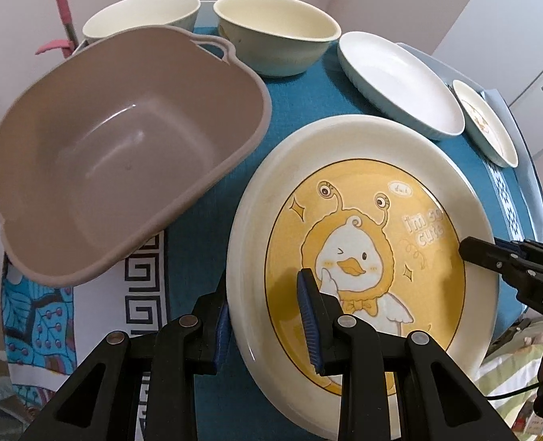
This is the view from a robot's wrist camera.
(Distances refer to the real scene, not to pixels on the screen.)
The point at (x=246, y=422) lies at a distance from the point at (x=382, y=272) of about thirteen centimetres.
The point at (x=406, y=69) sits twenty-six centimetres from the camera.
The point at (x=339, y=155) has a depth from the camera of fifteen centimetres.
